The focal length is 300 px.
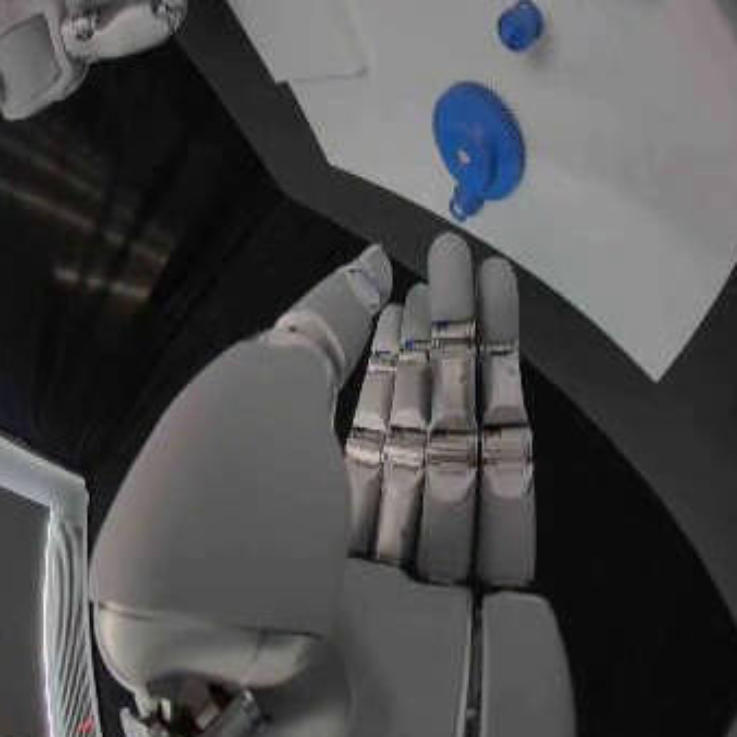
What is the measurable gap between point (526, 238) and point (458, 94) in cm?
8.8

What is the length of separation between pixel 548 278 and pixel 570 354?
2.72 inches

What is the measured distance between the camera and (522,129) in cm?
12.9

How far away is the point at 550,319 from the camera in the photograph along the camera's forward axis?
0.222 m

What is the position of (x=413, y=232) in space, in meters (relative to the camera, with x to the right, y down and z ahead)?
(0.052, -0.120, 0.321)

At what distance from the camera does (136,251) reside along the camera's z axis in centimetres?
78.8

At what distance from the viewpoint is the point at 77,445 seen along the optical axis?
1011 millimetres

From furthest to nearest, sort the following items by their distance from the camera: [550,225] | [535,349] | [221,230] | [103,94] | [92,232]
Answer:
[221,230]
[92,232]
[103,94]
[535,349]
[550,225]

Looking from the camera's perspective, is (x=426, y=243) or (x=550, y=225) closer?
(x=550, y=225)

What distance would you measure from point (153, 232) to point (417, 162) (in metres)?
0.977

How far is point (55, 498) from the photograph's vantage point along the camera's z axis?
33.49 inches

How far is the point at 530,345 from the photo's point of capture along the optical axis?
0.274 meters

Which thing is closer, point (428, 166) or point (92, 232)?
point (428, 166)

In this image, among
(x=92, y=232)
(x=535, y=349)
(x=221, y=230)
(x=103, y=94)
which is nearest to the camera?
(x=535, y=349)

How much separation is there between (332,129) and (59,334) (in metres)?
1.209

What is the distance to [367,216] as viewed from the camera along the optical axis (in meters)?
0.390

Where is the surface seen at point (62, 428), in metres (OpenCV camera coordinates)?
(-1.440, 0.218, 0.913)

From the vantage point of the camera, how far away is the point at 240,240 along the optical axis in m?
1.003

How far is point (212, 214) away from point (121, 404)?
84.6cm

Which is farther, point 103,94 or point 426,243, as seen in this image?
point 103,94

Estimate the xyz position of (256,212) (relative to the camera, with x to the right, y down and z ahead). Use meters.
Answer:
(-0.392, -0.460, 0.977)

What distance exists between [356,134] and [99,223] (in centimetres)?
94.4

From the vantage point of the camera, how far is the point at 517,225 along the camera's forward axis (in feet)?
0.600
